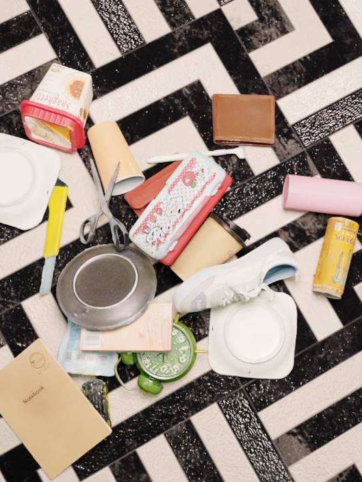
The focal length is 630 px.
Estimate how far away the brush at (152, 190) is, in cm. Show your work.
Edges: (180, 161), (135, 213)
Real size parallel to the image plane ≈ 12.8 cm
Size in the image = √((180 - 135)² + (213 - 161)²) = 69 px
Depth = focal length × real size / size in the image = 630 × 12.8 / 69 = 116.9 cm
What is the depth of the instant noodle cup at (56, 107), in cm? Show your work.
Edges: (56, 63), (56, 149)
Real size parallel to the image plane ≈ 15.8 cm
Size in the image = 149 - 63 = 86 px
Depth = focal length × real size / size in the image = 630 × 15.8 / 86 = 115.7 cm
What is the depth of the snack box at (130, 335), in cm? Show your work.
Edges: (81, 329), (172, 328)
Real size parallel to the image plane ≈ 15.7 cm
Size in the image = √((172 - 81)² + (329 - 328)²) = 91 px
Depth = focal length × real size / size in the image = 630 × 15.7 / 91 = 108.7 cm
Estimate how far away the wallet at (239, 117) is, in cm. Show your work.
Edges: (212, 120), (275, 120)
Real size parallel to the image plane ≈ 12.1 cm
Size in the image = 275 - 212 = 63 px
Depth = focal length × real size / size in the image = 630 × 12.1 / 63 = 121.0 cm
